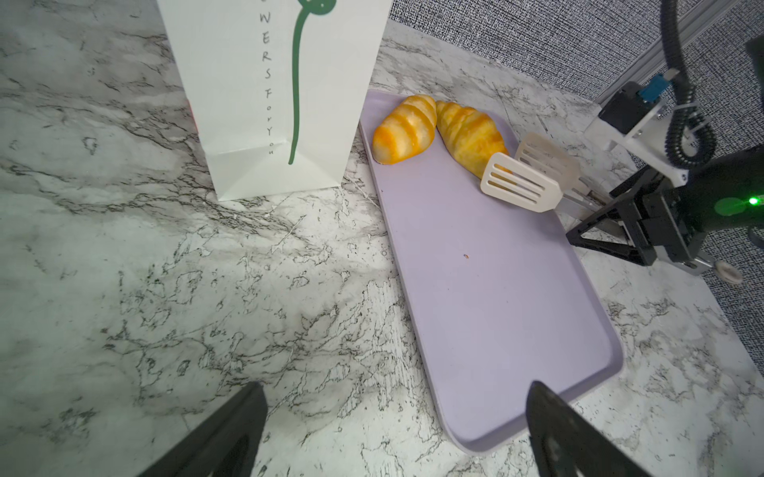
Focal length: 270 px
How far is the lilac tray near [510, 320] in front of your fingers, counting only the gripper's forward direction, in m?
0.160 meters
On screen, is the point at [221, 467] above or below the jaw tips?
below
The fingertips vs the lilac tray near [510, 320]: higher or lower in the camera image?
lower
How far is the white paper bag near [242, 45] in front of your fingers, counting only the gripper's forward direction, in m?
0.108 meters
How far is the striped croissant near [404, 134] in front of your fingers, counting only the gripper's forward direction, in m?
0.257 meters
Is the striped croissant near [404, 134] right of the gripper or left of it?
right
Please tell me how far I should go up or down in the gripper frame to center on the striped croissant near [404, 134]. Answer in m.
0.055 meters up
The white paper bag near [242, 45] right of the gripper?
no
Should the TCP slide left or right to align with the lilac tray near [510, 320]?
right
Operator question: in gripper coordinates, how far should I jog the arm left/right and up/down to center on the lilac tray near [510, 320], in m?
0.129 meters right and 0.111 meters down
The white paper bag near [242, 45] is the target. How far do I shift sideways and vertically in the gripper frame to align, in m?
0.077 meters left and 0.112 meters up
